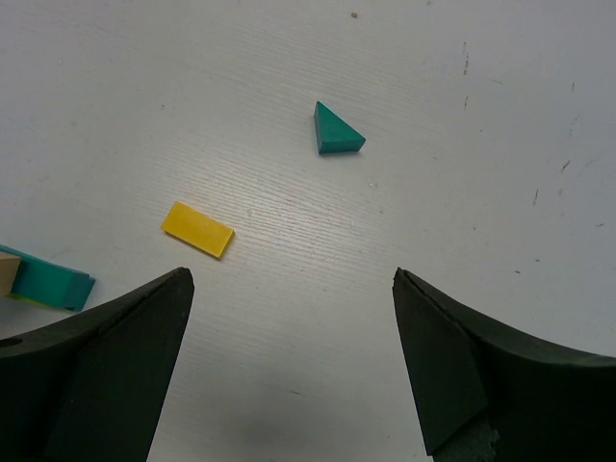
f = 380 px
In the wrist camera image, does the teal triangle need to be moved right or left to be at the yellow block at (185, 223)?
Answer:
Left.
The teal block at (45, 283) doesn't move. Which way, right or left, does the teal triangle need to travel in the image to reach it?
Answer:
Left.
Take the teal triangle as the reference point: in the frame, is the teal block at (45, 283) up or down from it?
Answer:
Down.
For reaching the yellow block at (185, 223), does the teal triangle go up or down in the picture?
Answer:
Down.
